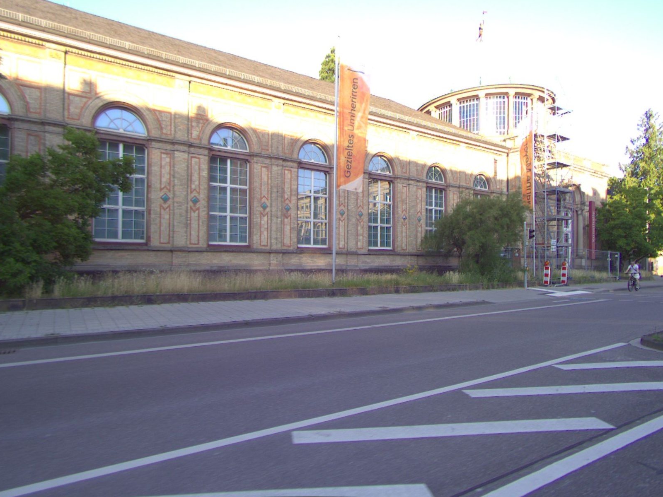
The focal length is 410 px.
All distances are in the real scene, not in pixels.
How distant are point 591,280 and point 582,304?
16.5 m

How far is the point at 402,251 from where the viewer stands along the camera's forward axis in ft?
86.6

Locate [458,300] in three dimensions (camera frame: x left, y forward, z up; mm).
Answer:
(-4658, 15218, -1854)

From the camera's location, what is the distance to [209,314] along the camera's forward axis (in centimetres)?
1025

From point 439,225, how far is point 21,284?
20.5 m

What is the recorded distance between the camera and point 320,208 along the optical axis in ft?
77.3

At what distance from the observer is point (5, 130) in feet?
49.8

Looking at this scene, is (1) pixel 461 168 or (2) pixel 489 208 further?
(1) pixel 461 168

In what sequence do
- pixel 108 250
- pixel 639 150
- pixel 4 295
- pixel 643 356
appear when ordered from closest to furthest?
pixel 643 356 < pixel 4 295 < pixel 108 250 < pixel 639 150

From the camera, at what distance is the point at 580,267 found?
31.7m

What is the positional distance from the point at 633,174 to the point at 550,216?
30.5 meters

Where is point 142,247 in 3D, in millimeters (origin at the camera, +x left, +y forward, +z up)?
(8263, 17475, 43)

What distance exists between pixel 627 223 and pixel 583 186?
211 inches

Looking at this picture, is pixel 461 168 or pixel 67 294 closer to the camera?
pixel 67 294

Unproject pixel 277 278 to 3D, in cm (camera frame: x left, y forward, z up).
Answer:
(206, 1533, -109)

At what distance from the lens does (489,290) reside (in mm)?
19536

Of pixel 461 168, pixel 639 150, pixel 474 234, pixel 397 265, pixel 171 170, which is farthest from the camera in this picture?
pixel 639 150

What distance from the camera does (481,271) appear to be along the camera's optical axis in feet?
73.4

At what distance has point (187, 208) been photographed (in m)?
18.7

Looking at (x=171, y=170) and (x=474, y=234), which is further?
(x=474, y=234)

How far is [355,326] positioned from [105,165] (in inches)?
417

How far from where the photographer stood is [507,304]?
47.7 feet

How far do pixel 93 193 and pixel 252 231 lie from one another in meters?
8.50
